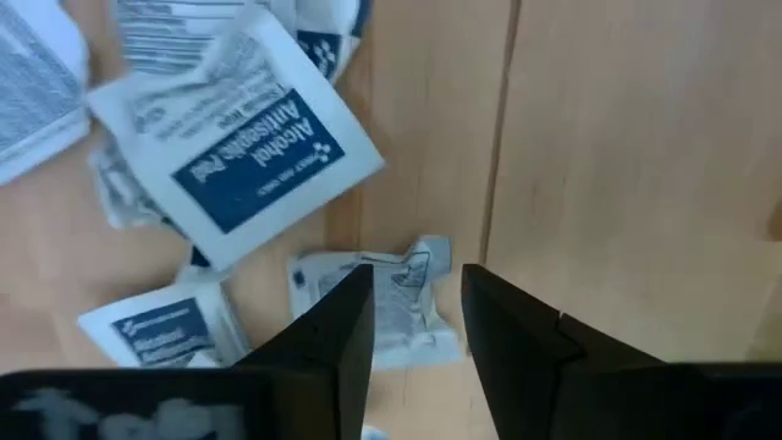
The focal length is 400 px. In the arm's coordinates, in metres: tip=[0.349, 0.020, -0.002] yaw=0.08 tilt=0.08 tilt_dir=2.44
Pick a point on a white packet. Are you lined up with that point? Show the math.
White packet: at (417, 341)
Spot straight below the gripper: (426, 276)
Offset right in the picture ≈ -0.002 m
Offset up in the picture ≈ -0.023 m
Picture right, in the arm's axes = (cos(yaw), sin(yaw)) = (cos(0.08), sin(0.08)) = (0.997, 0.080)
Picture up, in the arm's axes = (-sin(yaw), cos(yaw)) = (-0.080, 0.997)
Move = offset right · picture right + offset up · picture up = -0.002 · (0.997, 0.080) + (-0.023) · (-0.080, 0.997) = (0.000, -0.023) m
New position = tip + move = (0.349, 0.020) + (0.000, -0.023) = (0.349, -0.003) m
Length of the move = √(0.000² + (-0.023)²) = 0.023 m
Lined up (within 0.02 m)? 0.023 ≥ 0.02, so no
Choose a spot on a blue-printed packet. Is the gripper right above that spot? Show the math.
Blue-printed packet: at (246, 146)
Spot straight below the gripper: (426, 276)
Offset right in the picture ≈ -0.042 m
Offset up in the picture ≈ 0.039 m
Picture right, in the arm's axes = (cos(yaw), sin(yaw)) = (cos(0.08), sin(0.08)) = (0.997, 0.080)
Picture up, in the arm's axes = (-sin(yaw), cos(yaw)) = (-0.080, 0.997)
Move = offset right · picture right + offset up · picture up = -0.042 · (0.997, 0.080) + 0.039 · (-0.080, 0.997) = (-0.045, 0.036) m
New position = tip + move = (0.349, 0.020) + (-0.045, 0.036) = (0.304, 0.056) m
Length of the move = √((-0.045)² + 0.036²) = 0.058 m
Lined up (within 0.02 m)? 0.058 ≥ 0.02, so no
